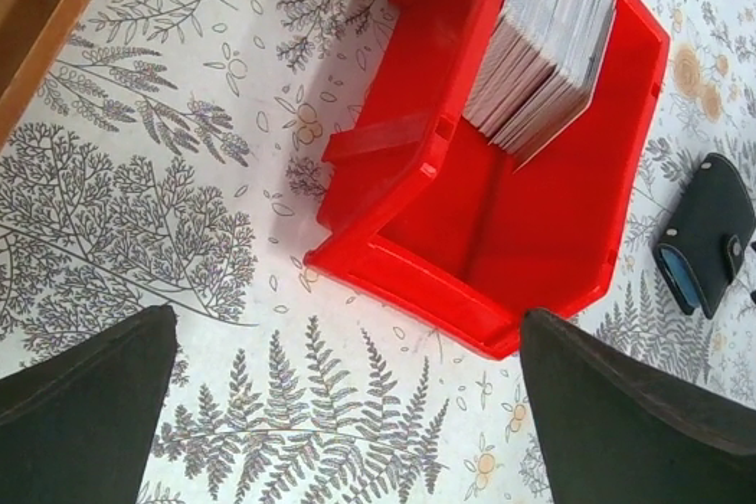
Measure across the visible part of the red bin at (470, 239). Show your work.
Real size ≈ 12.8 cm
Opposite edges: (382, 64), (634, 171)
Size in the image = √((634 − 382)² + (171 − 64)²) = 274 px
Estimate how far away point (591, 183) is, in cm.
29.9
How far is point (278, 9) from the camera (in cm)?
27.1
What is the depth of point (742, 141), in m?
0.52
